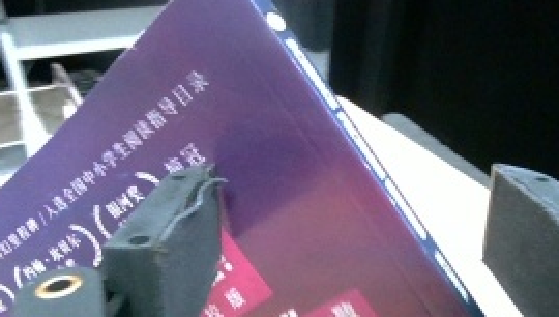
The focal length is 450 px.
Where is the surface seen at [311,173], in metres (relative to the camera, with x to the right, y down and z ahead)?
(0.006, 0.003, 0.078)

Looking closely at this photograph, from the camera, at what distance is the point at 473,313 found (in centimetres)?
7.4

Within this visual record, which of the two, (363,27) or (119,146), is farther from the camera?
(363,27)

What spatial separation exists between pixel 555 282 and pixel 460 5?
4.722 feet

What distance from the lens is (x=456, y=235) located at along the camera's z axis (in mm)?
408

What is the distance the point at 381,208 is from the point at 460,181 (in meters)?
0.446

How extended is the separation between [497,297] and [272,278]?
330 millimetres

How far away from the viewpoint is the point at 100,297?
0.074m

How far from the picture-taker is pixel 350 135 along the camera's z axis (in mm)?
75

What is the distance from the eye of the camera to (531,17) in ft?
3.813

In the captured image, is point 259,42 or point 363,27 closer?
point 259,42

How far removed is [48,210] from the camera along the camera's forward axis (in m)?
0.109

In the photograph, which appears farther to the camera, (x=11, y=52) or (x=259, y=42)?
(x=11, y=52)

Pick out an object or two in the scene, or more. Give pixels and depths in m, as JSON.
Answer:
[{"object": "purple book", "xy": [305, 191], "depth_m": 0.079}]

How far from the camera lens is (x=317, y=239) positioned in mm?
81

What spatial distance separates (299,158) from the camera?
78 millimetres

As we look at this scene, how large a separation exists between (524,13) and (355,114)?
0.870m

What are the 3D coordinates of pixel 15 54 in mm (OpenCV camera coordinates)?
(-894, -351, 1598)
